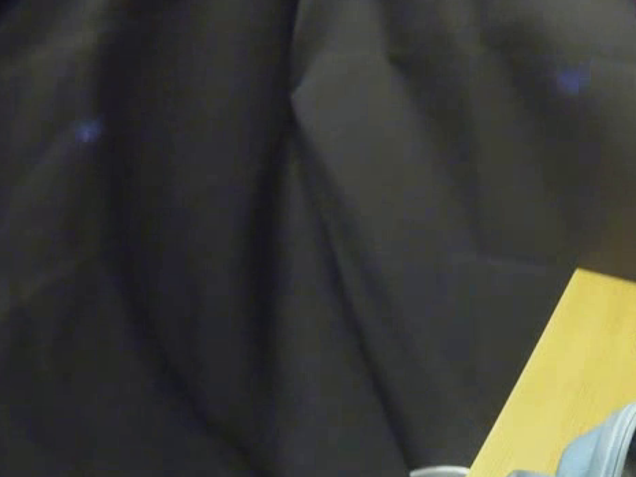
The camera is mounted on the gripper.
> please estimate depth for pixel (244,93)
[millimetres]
Roughly 557 millimetres from the viewpoint.
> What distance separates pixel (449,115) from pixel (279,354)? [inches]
About 18.5 inches.
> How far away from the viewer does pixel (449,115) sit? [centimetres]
The depth is 55.4 centimetres.
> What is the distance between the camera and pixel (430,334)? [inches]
Approximately 29.1 inches.
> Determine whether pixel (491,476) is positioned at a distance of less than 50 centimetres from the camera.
yes
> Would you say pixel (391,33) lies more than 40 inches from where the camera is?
no
